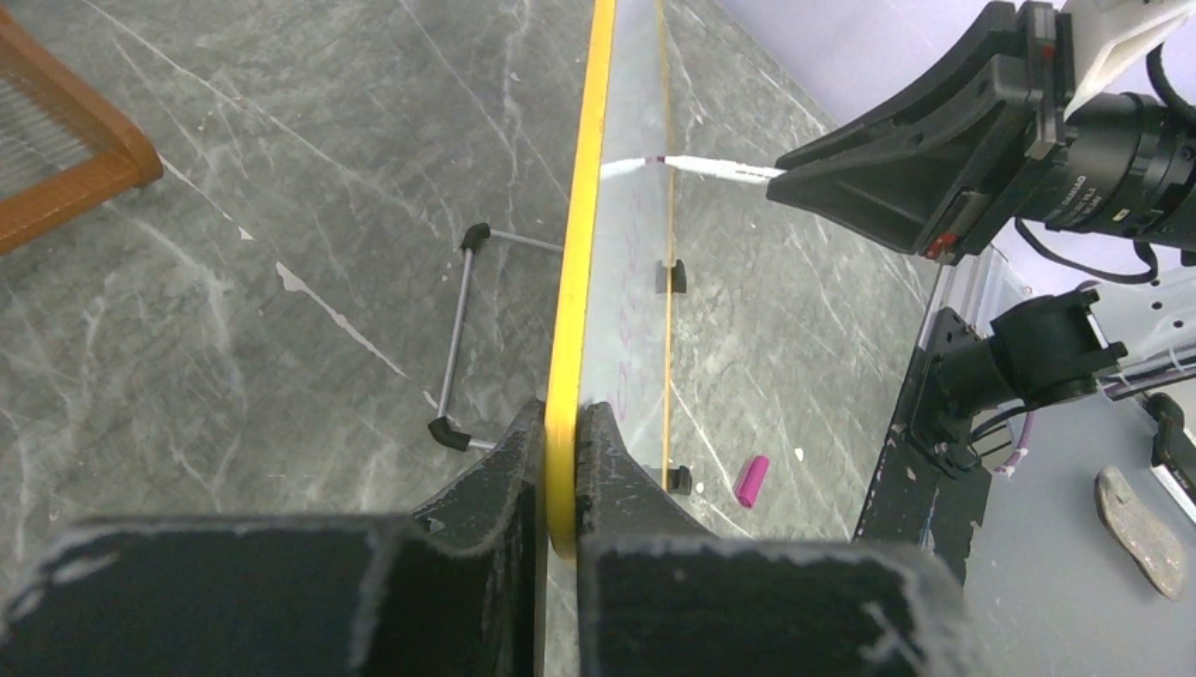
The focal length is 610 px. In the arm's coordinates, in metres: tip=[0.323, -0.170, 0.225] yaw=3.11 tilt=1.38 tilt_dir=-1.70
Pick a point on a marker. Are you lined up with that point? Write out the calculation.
Marker: pixel (700, 168)
Spot straight below the gripper: (571, 413)
Error right in the picture ≈ 0.108 m
Error up in the picture ≈ 0.189 m
Picture right, in the arm's axes = (cos(yaw), sin(yaw)) = (cos(3.11), sin(3.11)) = (-1.000, 0.032)
Picture up, in the arm's axes = (-sin(yaw), cos(yaw)) = (-0.032, -1.000)
Move = error right · picture right + error up · picture up = 0.108 · (-1.000, 0.032) + 0.189 · (-0.032, -1.000) = (-0.114, -0.186) m
Goal = tip + move = (0.323, -0.170) + (-0.114, -0.186) = (0.209, -0.356) m
Distance to move = √((-0.114)² + (-0.186)²) = 0.218 m
Lined up (within 0.02 m)? 0.218 ≥ 0.02, so no
